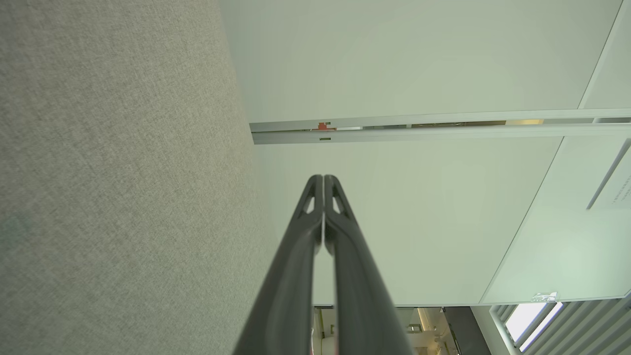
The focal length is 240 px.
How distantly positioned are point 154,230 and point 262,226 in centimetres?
27.2

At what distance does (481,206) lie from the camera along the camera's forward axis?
0.806 metres

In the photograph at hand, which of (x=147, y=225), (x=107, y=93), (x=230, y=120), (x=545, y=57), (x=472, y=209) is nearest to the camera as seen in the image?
(x=107, y=93)

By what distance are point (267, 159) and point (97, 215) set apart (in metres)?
0.663

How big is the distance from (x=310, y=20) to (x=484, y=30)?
0.416 meters

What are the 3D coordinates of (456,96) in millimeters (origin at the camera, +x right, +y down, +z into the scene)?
(379, -195, 639)

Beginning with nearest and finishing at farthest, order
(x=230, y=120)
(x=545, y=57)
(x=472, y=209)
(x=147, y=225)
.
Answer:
(x=147, y=225) < (x=230, y=120) < (x=545, y=57) < (x=472, y=209)

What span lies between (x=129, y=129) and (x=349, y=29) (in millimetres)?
573

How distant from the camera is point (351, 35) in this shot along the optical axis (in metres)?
0.598

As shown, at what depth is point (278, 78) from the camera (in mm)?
667

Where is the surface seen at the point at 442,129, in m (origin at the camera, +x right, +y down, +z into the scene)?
(0.365, -0.112, 0.686)

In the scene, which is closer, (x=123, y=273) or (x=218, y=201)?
(x=123, y=273)

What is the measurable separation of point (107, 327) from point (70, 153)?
0.374 ft

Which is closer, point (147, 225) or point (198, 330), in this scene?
point (147, 225)

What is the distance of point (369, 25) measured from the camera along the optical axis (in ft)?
1.911

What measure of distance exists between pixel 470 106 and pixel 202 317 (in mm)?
749

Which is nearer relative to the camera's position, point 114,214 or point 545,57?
point 114,214

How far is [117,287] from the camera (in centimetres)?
15.6

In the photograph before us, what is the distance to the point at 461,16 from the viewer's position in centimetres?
54.5

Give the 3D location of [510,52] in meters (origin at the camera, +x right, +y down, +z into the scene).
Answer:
(0.479, -0.285, 0.569)

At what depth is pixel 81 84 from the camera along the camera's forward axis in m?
0.135

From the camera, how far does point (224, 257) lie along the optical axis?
0.964 feet

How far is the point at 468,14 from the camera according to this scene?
54.2 centimetres
